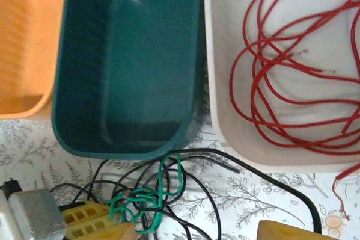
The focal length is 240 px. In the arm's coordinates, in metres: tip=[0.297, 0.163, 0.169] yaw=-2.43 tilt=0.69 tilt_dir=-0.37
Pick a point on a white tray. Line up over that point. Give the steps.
White tray: at (221, 90)
Going straight down, the gripper lands at: (250, 201)
Gap right in the image ≈ -0.012 m
Gap up in the image ≈ 0.099 m
Image right, in the arm's axes = (cos(yaw), sin(yaw)) = (cos(-2.43), sin(-2.43)) = (-0.757, -0.653)
Image up, in the arm's axes = (-sin(yaw), cos(yaw)) = (0.653, -0.757)
Move = gap right * image right + gap up * image up = -0.012 * (-0.757, -0.653) + 0.099 * (0.653, -0.757) = (0.074, -0.067) m
Goal = tip + move = (0.297, 0.163) + (0.074, -0.067) = (0.371, 0.096) m
Distance to move = sqrt(0.074^2 + (-0.067)^2) = 0.100 m
Lined up already (within 0.02 m)? 0.100 >= 0.02, so no
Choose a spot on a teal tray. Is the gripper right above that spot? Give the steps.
Teal tray: at (127, 72)
Going straight down, the gripper lands at: (250, 201)
Gap right in the image ≈ -0.146 m
Gap up in the image ≈ 0.160 m
Image right, in the arm's axes = (cos(yaw), sin(yaw)) = (cos(-2.43), sin(-2.43)) = (-0.757, -0.653)
Image up, in the arm's axes = (-sin(yaw), cos(yaw)) = (0.653, -0.757)
Move = gap right * image right + gap up * image up = -0.146 * (-0.757, -0.653) + 0.160 * (0.653, -0.757) = (0.215, -0.026) m
Goal = tip + move = (0.297, 0.163) + (0.215, -0.026) = (0.512, 0.137) m
Distance to move = sqrt(0.215^2 + (-0.026)^2) = 0.217 m
Lined up (within 0.02 m)? 0.217 >= 0.02, so no
